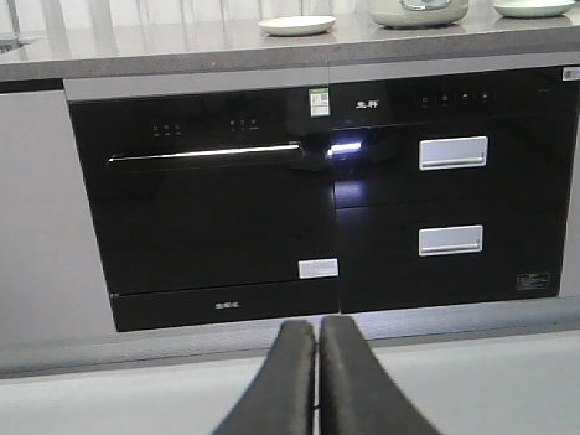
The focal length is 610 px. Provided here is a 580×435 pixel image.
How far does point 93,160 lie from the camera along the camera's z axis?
1443mm

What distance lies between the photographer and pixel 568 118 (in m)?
1.44

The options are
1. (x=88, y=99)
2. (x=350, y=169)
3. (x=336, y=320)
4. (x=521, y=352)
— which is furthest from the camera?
(x=521, y=352)

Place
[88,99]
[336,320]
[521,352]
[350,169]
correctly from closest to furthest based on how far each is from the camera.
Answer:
[336,320] → [88,99] → [350,169] → [521,352]

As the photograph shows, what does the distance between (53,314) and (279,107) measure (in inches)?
31.11

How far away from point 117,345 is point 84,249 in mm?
296

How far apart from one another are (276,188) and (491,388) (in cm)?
70.8

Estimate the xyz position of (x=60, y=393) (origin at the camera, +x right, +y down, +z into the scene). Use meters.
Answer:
(-0.582, 0.446, 1.605)

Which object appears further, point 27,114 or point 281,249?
point 281,249

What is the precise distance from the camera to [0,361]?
5.484 ft

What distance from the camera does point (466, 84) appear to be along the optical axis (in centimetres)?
140.1

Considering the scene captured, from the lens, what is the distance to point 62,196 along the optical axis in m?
1.47

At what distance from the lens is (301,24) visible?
1576mm

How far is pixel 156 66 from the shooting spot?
53.58 inches

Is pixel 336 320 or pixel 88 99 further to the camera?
pixel 88 99

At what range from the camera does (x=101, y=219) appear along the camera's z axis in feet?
4.93

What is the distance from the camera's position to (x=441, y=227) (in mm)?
1553

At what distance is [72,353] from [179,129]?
694 millimetres

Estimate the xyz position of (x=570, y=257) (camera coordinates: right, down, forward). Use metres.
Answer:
(0.735, 0.104, 1.596)

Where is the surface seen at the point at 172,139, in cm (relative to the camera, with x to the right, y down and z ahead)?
(-27.1, -18.1, 143.2)

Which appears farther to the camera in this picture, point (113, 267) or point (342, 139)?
point (113, 267)

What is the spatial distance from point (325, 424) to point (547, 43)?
4.713 feet

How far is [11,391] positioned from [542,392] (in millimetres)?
1325
